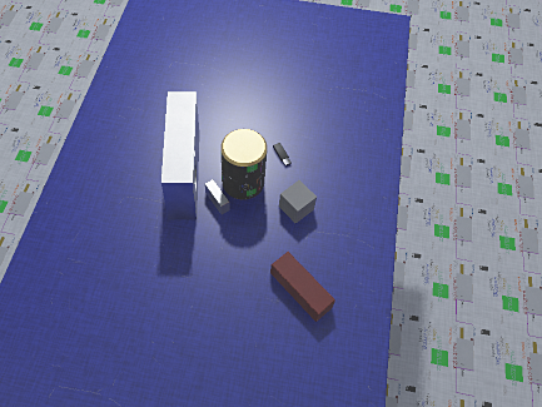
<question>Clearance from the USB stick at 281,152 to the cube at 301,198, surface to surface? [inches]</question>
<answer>2.2 inches.</answer>
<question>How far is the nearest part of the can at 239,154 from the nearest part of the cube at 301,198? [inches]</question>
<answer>1.6 inches.</answer>
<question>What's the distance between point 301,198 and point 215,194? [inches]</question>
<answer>5.5 inches.</answer>
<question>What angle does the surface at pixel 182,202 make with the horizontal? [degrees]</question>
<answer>90 degrees.</answer>
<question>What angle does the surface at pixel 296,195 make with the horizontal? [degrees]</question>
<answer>1 degree.</answer>
